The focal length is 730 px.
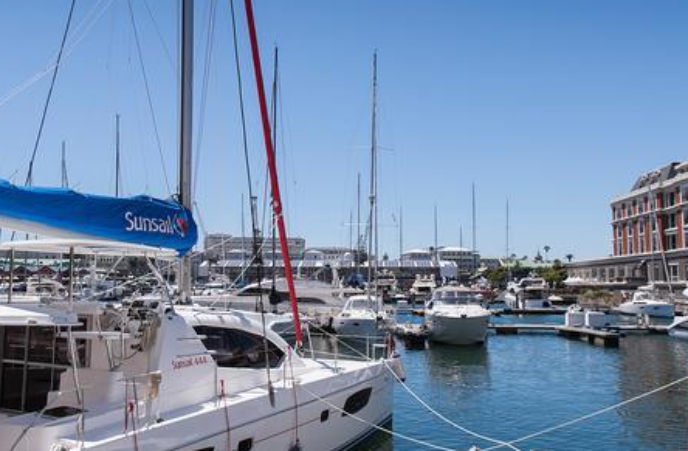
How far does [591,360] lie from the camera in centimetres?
3088

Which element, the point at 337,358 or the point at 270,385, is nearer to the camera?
the point at 270,385

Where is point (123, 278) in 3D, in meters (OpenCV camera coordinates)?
(-4.60, 1.12, 15.07)

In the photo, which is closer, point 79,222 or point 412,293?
point 79,222

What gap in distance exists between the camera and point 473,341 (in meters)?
35.5

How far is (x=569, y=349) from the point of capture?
115 feet

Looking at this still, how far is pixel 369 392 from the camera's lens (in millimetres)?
13908

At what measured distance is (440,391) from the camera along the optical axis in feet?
75.8

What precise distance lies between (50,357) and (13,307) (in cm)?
170

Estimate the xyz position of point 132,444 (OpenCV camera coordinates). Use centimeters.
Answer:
(-228, 236, 776)

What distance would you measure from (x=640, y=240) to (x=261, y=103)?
6534 cm

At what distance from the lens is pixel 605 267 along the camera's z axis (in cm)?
7797

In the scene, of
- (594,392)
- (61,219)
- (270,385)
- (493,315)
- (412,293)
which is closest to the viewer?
(61,219)

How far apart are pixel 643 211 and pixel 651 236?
319 cm

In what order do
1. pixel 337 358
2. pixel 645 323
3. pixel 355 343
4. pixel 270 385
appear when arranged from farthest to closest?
pixel 645 323, pixel 355 343, pixel 337 358, pixel 270 385

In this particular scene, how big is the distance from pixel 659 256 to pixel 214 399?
200 ft

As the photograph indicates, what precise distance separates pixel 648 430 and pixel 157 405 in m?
12.3

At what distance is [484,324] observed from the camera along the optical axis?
3537 centimetres

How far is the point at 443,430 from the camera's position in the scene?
16679 millimetres

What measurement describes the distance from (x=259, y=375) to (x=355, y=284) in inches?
1833

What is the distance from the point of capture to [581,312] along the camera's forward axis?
4180 cm

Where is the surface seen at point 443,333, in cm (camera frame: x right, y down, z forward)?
(486, 535, 3568)

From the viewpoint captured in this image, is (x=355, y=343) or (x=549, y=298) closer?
(x=355, y=343)
